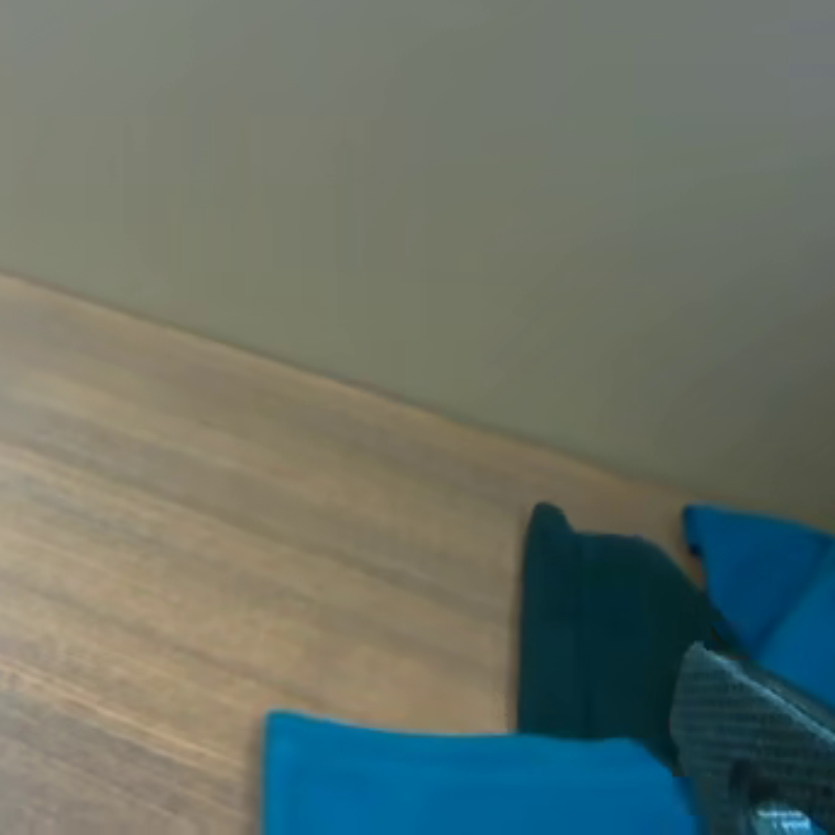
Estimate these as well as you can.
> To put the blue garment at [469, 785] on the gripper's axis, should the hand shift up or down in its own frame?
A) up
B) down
B
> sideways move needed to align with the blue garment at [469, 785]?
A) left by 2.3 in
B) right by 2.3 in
B
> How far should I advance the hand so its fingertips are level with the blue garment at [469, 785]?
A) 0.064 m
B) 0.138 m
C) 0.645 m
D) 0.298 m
B
